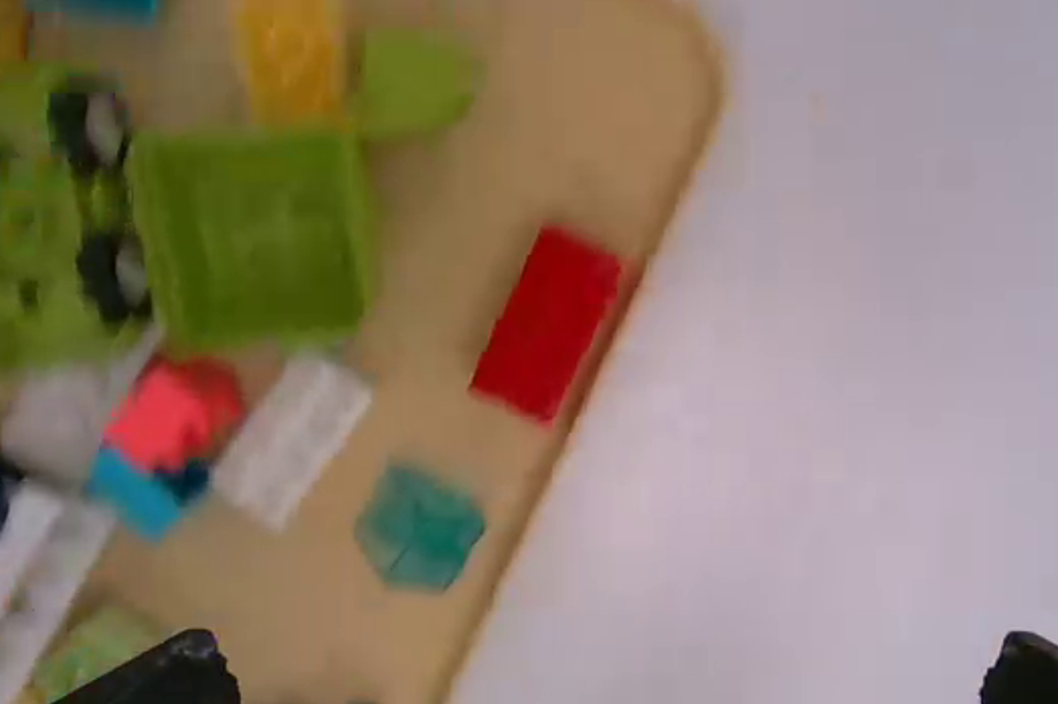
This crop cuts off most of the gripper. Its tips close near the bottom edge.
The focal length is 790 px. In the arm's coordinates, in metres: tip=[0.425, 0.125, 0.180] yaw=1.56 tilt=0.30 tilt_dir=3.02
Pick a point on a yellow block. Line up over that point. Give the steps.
Yellow block: at (290, 31)
Where the gripper would land: (586, 399)
Offset right in the image ≈ -0.091 m
Offset up in the image ≈ 0.123 m
Image right, in the arm's axes = (cos(yaw), sin(yaw)) = (cos(1.56), sin(1.56)) = (0.011, 1.000)
Image up, in the arm's axes = (-sin(yaw), cos(yaw)) = (-1.000, 0.011)
Move = offset right × image right + offset up × image up = -0.091 × (0.011, 1.000) + 0.123 × (-1.000, 0.011) = (-0.124, -0.090) m
Goal = tip + move = (0.425, 0.125) + (-0.124, -0.090) = (0.301, 0.035) m
Distance to move = √((-0.124)² + (-0.090)²) = 0.153 m
Lined up to begin with (within 0.02 m)? 0.153 ≥ 0.02, so no
